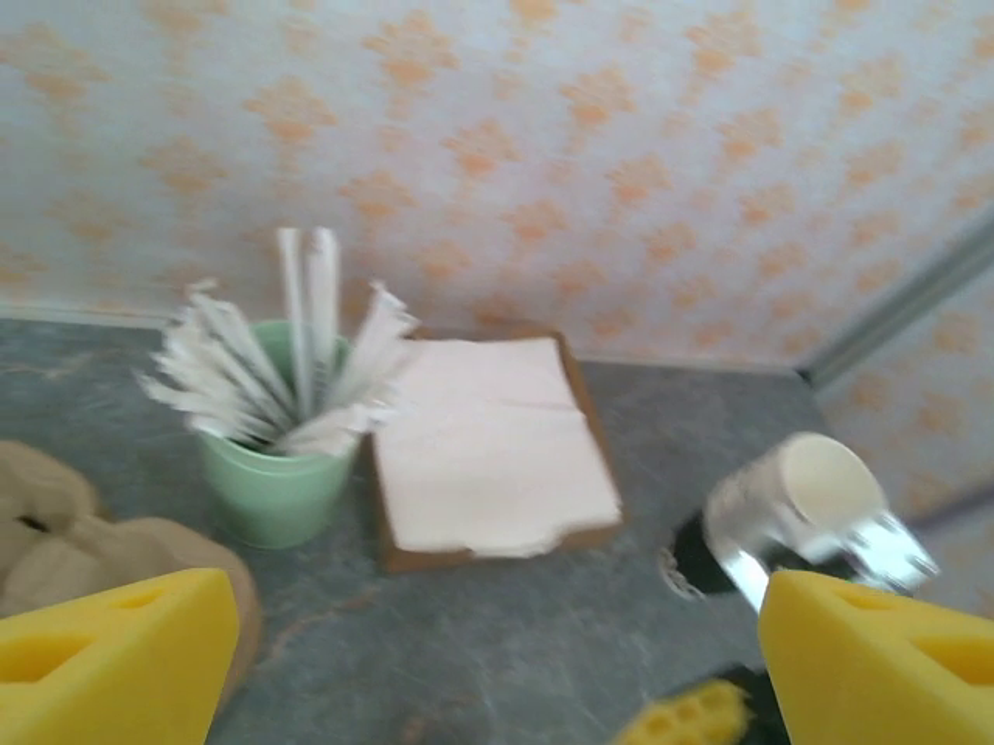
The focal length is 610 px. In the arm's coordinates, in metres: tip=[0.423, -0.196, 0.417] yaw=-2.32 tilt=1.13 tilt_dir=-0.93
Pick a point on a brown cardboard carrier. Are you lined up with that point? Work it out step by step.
Brown cardboard carrier: at (398, 559)
Going straight down, the gripper lands: below the image
Error right in the image ≈ 0.057 m
Error up in the image ≈ 0.139 m
Image right, in the arm's axes = (cos(yaw), sin(yaw)) = (cos(-2.32), sin(-2.32)) = (-0.681, -0.732)
Image up, in the arm's axes = (-sin(yaw), cos(yaw)) = (0.732, -0.681)
Move = error right × image right + error up × image up = 0.057 × (-0.681, -0.732) + 0.139 × (0.732, -0.681) = (0.063, -0.136) m
New position = tip + move = (0.423, -0.196) + (0.063, -0.136) = (0.486, -0.332) m
Distance to move = √(0.063² + (-0.136)²) = 0.150 m
Lined up (within 0.02 m)? 0.150 ≥ 0.02, so no
